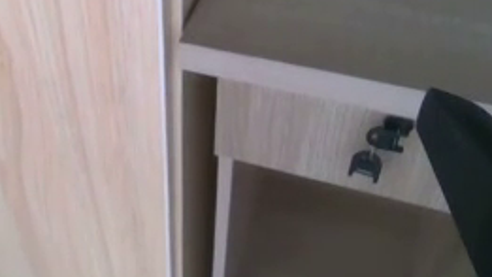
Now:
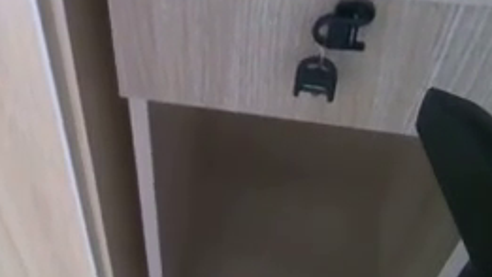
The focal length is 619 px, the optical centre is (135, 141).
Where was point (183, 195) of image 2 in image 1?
[246, 221]
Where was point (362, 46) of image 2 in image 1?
[402, 149]
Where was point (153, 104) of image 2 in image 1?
[237, 162]
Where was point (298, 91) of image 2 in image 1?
[352, 172]
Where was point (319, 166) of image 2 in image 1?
[364, 204]
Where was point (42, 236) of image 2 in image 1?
[132, 247]
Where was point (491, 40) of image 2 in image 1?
out of view
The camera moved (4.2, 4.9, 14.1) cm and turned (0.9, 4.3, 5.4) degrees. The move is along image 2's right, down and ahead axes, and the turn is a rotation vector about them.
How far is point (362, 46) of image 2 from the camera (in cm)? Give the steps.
Same point in image 1: (402, 149)
Lens distortion: small
Corrected for the turn = (402, 149) rotated by (-0.9, -4.3, -5.4) degrees = (349, 136)
Parallax in y = 136 - 46 = 90 px
Pixels from centre = 136 - 141 = -5 px
Depth = (focal length × move down - pixels from centre × move ahead) / parallax = (619 × 4.9 - (-5) × 14.1) / 90 = (3033.1 - (-70.5)) / 90 = 3103.6 / 90 = 34.5 cm
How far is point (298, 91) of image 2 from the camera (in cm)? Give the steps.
Same point in image 1: (352, 172)
Lens distortion: small
Corrected for the turn = (352, 172) rotated by (-0.9, -4.3, -5.4) degrees = (304, 163)
Parallax in y = 163 - 91 = 72 px
Pixels from centre = 163 - 141 = 22 px
Depth = (focal length × move down - pixels from centre × move ahead) / parallax = (619 × 4.9 - 22 × 14.1) / 72 = (3033.1 - 310.2) / 72 = 2722.9 / 72 = 37.8 cm
